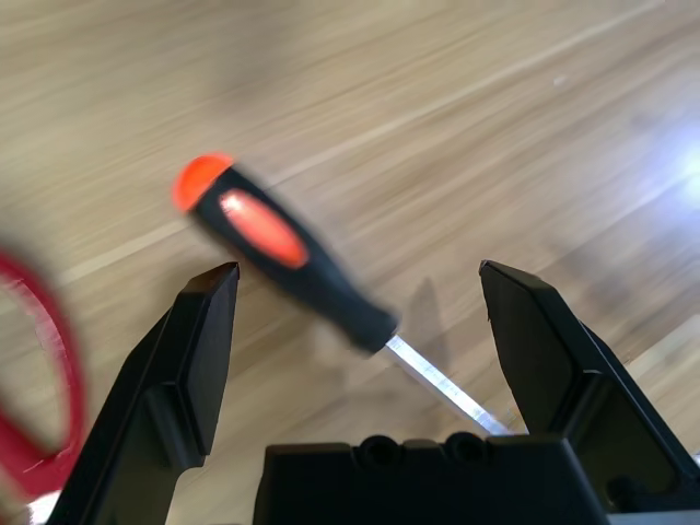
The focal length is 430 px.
(1) Let me know the depth of the point at (642, 23). Measure in mm. No need to be exact.
Solution: approx. 201 mm
(2) What's the distance to the point at (163, 175) from the camera position, in mm? No need to be exact.
Solution: approx. 155 mm
(3) Estimate depth: the point at (558, 316). Measure in mm. No need to be exact.
Solution: approx. 95 mm
(4) whether the point at (299, 400) is farther from the viewer than the point at (216, 322)
Answer yes or no.
Solution: yes
(5) From the camera's point of view, which is nearer: the point at (282, 392) or the point at (529, 319)?
Solution: the point at (529, 319)
(6) Compute the norm of the vector from the point at (282, 392) to the point at (216, 322). Measure in mm. No need to be exact.
Solution: approx. 57 mm
(7) What's the 3D distance the point at (558, 316) to the point at (642, 23), in mm? No need to be exact.
Solution: approx. 188 mm
(8) If you stretched a string from the point at (299, 400) straight to the point at (163, 175), how long would it be, in mm? No need to be exact.
Solution: approx. 94 mm
